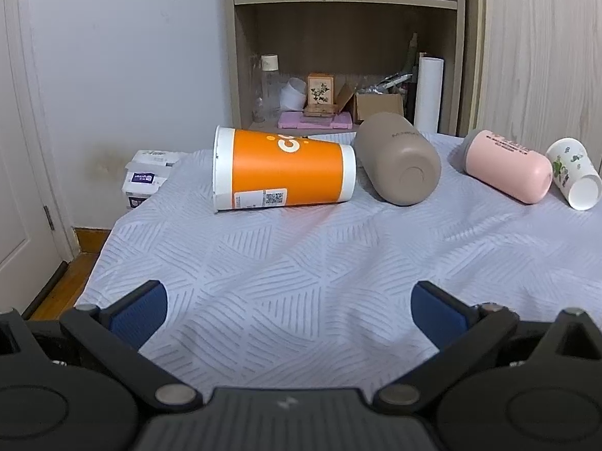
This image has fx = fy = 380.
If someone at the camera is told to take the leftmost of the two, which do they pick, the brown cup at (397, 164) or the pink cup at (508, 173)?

the brown cup

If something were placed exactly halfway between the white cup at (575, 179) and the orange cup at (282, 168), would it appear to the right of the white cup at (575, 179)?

no

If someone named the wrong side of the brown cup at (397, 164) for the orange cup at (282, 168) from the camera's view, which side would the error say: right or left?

right

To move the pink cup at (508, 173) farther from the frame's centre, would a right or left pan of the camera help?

left

